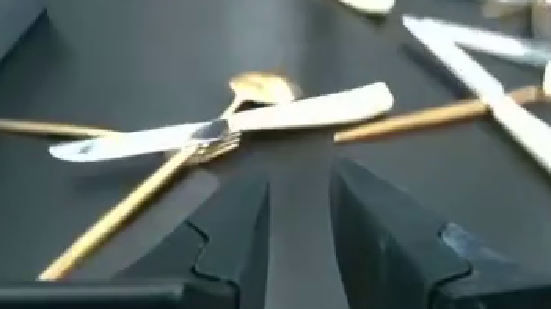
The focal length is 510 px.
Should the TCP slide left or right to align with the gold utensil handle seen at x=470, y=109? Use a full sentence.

Measured against the claw, the gold utensil handle seen at x=470, y=109 lies right.

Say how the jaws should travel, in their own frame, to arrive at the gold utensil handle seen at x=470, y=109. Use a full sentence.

In the end effector's own frame, reaching the gold utensil handle seen at x=470, y=109 takes a move of 5.4 inches right, 2.9 inches down and 8.9 inches forward.

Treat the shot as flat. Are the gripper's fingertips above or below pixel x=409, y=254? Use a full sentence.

The gripper's fingertips appear above pixel x=409, y=254 in the shot.

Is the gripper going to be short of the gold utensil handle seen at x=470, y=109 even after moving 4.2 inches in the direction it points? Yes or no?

Yes

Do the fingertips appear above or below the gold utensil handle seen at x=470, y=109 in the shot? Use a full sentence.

The fingertips appear below the gold utensil handle seen at x=470, y=109 in the shot.

